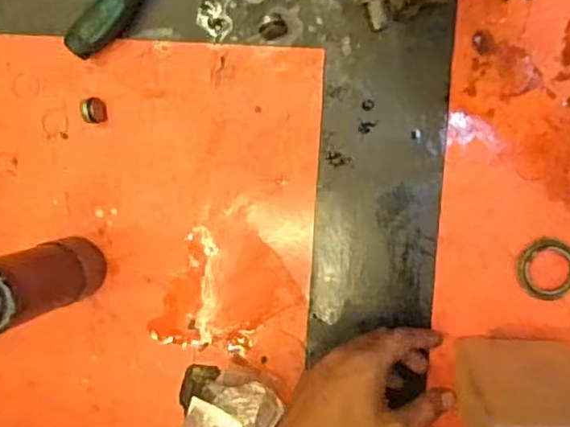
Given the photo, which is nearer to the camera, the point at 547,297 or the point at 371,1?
the point at 371,1

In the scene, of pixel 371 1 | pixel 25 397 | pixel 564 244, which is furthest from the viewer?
pixel 25 397

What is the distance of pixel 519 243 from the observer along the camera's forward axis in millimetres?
496

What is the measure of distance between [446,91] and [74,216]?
0.330 m

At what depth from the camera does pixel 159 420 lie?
21.97 inches

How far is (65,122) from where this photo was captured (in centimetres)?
54.7

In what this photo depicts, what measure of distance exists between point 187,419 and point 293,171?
0.766ft

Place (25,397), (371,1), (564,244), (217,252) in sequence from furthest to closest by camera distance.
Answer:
1. (25,397)
2. (217,252)
3. (564,244)
4. (371,1)

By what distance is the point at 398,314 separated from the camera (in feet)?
1.693

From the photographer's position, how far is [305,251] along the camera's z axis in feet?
1.710

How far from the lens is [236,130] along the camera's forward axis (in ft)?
1.722

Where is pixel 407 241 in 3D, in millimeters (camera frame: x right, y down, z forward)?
(102, 23, 510)

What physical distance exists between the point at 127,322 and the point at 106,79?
20.7 cm

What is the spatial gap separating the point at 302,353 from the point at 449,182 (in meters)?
0.190

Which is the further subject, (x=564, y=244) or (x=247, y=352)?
(x=247, y=352)

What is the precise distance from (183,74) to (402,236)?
0.735 feet

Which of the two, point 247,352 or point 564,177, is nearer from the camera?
point 564,177

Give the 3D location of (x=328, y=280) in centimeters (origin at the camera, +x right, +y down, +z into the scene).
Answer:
(3.8, 5.6, 52.1)

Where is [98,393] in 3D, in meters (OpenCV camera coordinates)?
(-0.164, 0.161, 0.572)

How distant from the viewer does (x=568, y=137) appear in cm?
48.1

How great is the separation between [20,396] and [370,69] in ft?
1.416

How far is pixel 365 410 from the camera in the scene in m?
0.429

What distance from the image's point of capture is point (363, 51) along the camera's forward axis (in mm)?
498
